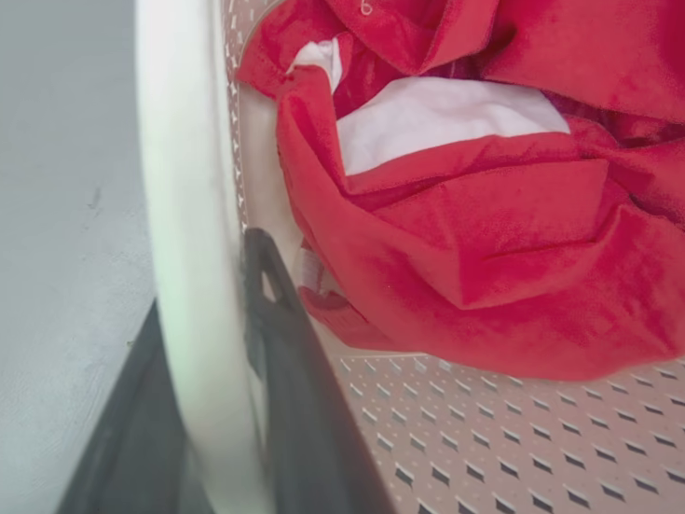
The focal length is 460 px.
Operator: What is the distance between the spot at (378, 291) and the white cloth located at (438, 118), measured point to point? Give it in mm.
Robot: 80mm.
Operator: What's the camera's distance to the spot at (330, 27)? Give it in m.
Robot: 0.218m.
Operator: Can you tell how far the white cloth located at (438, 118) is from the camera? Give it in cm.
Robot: 20.6cm.
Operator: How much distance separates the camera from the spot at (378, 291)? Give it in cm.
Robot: 21.4cm.
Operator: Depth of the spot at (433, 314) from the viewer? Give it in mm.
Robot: 223mm.
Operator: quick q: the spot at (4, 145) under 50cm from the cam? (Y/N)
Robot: Y.
